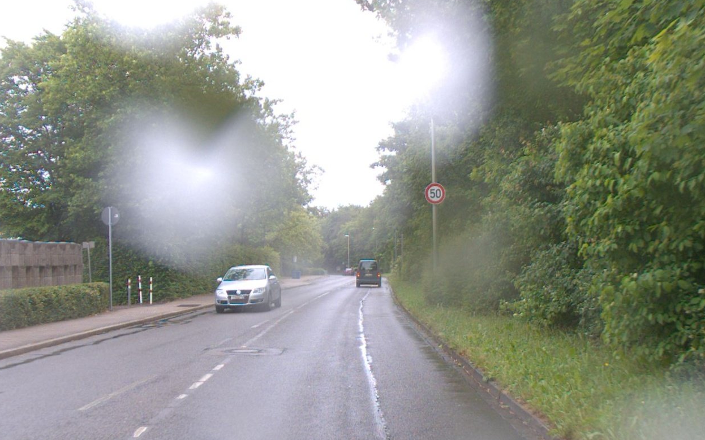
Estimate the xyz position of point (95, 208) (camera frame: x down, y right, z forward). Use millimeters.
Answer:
(-447, -10152, 36027)

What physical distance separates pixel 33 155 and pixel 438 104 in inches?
1014

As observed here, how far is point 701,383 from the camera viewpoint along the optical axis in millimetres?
7980

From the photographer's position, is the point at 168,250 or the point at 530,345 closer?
the point at 530,345

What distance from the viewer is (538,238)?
14.7m

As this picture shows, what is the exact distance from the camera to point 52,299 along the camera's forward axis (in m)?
23.5

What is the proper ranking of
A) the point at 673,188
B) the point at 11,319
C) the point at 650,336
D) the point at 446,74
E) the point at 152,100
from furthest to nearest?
the point at 152,100 > the point at 11,319 > the point at 446,74 > the point at 650,336 > the point at 673,188

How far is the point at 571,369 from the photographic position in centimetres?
995

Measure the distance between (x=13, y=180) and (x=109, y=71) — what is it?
255 inches

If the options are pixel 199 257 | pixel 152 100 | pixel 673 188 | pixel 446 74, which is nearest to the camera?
pixel 673 188

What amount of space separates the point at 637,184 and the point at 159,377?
7.05 metres

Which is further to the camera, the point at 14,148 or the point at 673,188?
the point at 14,148

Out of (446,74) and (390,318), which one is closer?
(446,74)

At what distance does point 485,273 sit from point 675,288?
396 inches

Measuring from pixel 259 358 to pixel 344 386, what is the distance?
3475mm

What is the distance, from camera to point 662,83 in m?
8.36

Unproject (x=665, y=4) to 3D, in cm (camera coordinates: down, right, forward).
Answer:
(-161, 245, 721)

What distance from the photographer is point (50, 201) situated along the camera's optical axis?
3795cm

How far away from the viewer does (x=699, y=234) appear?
8.13 metres

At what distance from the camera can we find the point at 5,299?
20.5m

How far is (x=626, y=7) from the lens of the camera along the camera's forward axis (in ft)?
23.2

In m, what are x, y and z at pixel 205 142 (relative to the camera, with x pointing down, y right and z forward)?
(-3.01, -5.96, 37.12)

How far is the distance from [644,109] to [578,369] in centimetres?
272
